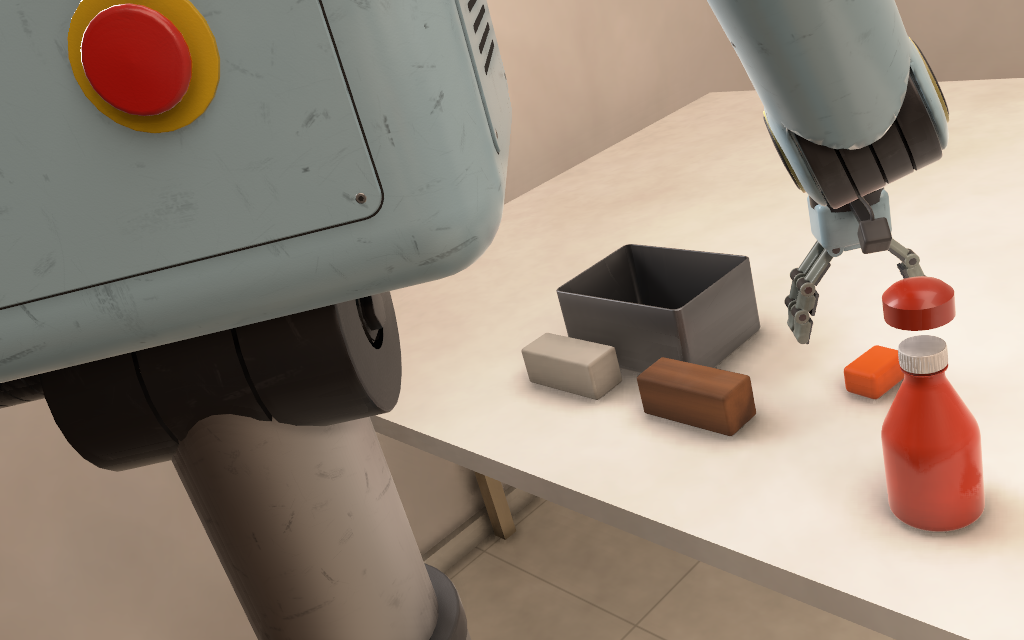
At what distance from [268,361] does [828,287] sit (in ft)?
3.208

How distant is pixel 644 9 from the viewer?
2312 millimetres

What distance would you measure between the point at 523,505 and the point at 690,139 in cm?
93.2

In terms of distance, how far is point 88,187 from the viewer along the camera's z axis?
12.39 inches

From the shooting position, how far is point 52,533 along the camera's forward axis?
5.025ft

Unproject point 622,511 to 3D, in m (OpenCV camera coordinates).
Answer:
(0.109, 0.189, 0.922)

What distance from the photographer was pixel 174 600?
1692 millimetres

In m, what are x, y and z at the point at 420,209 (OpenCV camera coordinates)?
(-0.031, -0.037, 0.317)

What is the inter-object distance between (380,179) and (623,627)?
1645mm

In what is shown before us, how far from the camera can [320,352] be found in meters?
0.401

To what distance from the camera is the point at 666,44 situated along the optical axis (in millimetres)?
2386

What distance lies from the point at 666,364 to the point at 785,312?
236mm

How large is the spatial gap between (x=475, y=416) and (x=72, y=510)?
2.649 feet

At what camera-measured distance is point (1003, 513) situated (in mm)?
782

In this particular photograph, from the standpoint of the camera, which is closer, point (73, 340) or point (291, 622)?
point (73, 340)

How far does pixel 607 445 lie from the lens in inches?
40.44

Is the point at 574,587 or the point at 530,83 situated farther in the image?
the point at 530,83

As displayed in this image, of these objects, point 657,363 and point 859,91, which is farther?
point 657,363

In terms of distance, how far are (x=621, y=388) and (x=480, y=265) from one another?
1.882 feet

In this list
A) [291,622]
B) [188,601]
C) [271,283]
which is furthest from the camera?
[188,601]

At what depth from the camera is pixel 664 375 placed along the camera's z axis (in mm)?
1031

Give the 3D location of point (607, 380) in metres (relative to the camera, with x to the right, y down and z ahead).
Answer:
(0.115, 0.073, 1.123)

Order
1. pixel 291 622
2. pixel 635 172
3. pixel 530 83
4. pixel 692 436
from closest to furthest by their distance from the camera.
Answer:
pixel 291 622, pixel 692 436, pixel 635 172, pixel 530 83
